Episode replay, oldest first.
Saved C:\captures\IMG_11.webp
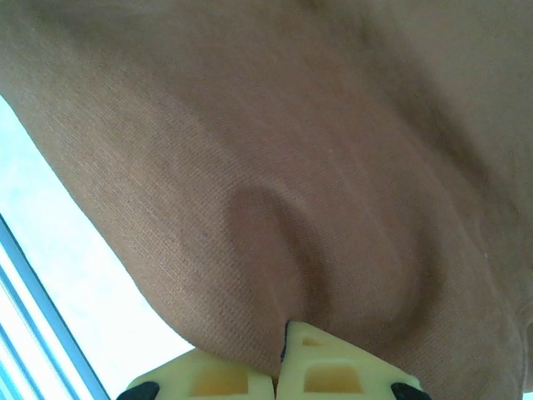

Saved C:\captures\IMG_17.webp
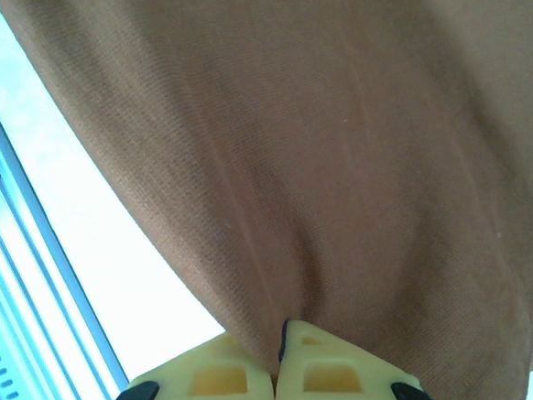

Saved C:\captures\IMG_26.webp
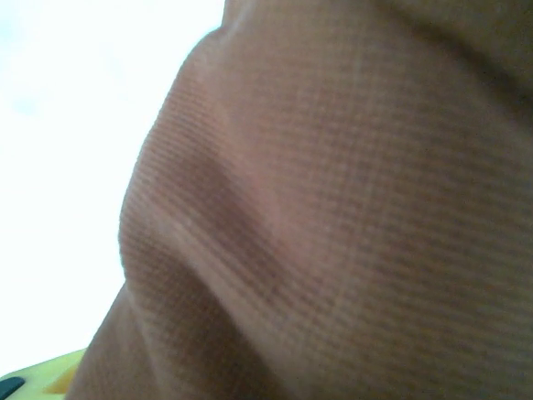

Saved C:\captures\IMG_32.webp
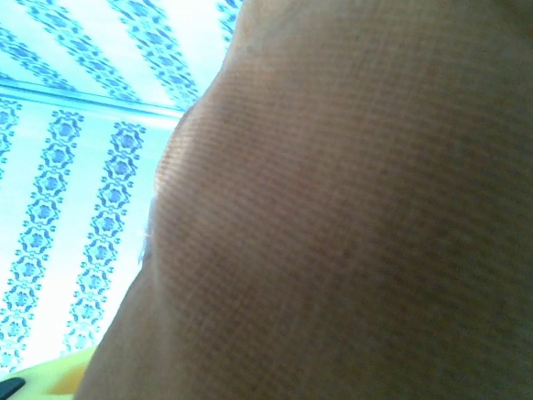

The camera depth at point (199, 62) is 54cm.
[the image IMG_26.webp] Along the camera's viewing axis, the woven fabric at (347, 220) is 5cm out.
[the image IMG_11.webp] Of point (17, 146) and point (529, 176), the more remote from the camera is point (17, 146).
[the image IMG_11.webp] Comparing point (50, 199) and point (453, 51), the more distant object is point (50, 199).
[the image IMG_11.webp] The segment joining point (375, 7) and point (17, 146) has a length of 23cm.
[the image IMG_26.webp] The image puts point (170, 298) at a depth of 6cm.
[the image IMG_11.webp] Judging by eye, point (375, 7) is 15cm from the camera.
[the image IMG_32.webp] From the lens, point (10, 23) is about 54cm away.
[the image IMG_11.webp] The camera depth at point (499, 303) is 15cm.
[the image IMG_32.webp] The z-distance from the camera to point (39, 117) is 78cm.
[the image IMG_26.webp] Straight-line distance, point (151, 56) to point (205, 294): 14cm.
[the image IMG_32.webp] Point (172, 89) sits 66cm from the camera.
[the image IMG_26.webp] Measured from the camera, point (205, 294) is 6cm away.
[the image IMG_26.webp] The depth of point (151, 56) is 16cm.
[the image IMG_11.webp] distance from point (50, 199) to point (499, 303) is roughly 25cm
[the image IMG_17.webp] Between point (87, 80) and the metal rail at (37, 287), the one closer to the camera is point (87, 80).
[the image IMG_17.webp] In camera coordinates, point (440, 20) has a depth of 15cm.
